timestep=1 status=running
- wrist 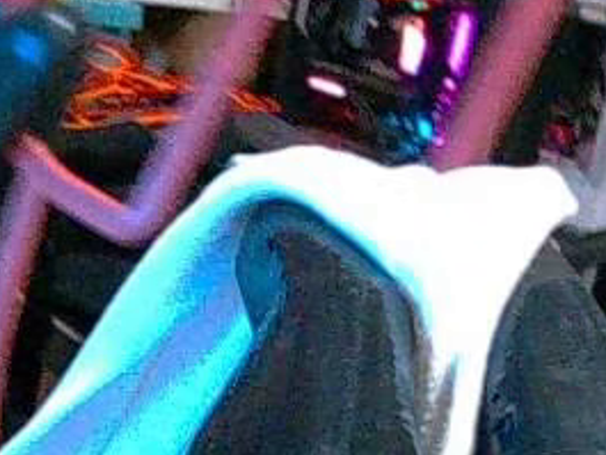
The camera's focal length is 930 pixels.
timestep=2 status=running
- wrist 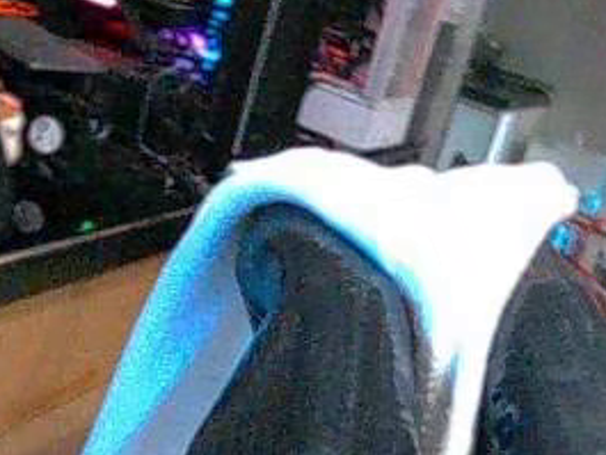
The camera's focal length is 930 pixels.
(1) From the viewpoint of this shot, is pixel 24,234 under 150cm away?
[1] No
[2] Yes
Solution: [2]
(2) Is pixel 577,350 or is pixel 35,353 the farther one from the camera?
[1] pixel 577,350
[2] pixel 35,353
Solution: [2]
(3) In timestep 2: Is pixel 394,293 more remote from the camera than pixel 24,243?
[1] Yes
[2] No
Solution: [2]
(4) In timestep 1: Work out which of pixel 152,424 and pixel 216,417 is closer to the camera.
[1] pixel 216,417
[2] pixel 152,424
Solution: [1]
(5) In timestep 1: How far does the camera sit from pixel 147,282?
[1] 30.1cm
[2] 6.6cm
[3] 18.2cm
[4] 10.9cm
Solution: [4]
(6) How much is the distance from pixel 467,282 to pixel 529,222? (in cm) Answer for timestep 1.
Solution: 1.2cm
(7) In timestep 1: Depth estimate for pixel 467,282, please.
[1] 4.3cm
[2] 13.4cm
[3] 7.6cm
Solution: [3]
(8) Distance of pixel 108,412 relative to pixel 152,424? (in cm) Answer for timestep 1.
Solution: 0.7cm
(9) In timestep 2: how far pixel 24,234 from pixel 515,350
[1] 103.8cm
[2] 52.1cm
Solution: [1]
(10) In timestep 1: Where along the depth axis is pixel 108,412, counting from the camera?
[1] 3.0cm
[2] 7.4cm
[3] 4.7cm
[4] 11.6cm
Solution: [4]
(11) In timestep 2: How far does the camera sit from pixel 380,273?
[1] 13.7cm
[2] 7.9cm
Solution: [2]
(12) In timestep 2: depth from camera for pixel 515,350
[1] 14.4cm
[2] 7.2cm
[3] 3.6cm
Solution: [2]
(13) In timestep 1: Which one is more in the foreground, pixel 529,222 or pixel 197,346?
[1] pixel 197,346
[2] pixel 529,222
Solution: [2]
